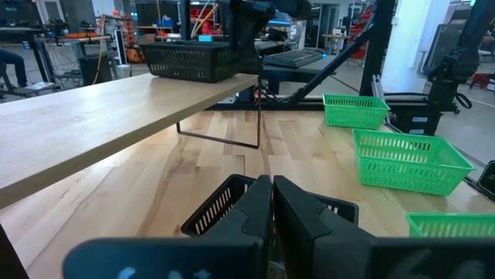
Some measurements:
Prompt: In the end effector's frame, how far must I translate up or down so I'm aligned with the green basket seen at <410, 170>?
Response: Go 10.2cm down.

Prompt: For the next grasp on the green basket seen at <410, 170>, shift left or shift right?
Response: Looks like right.

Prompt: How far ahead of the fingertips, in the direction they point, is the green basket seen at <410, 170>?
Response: Estimated 22.3cm.

